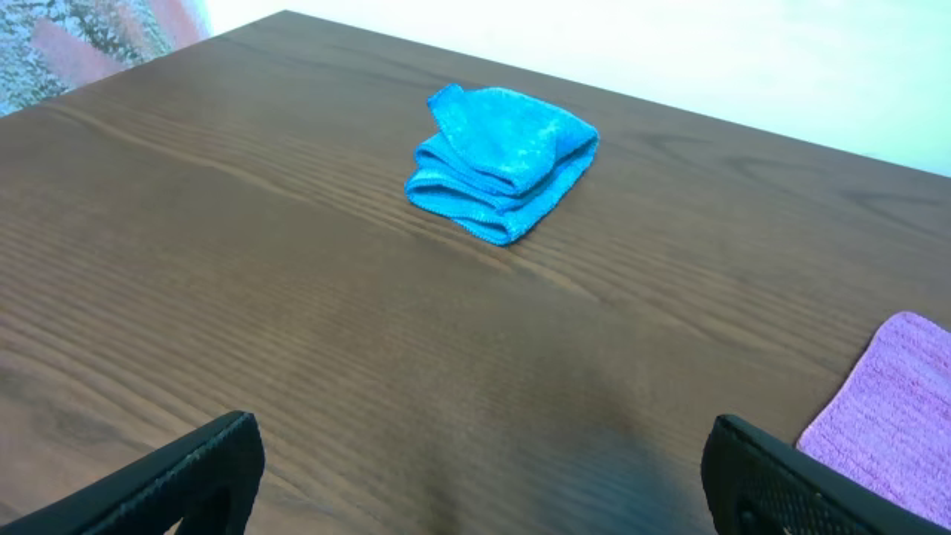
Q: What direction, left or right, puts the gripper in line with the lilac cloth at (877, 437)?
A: I'd say right.
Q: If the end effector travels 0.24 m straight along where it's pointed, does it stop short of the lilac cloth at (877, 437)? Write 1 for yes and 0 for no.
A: 0
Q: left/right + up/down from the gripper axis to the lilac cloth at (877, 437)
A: You'd move 0.222 m right and 0.129 m down.
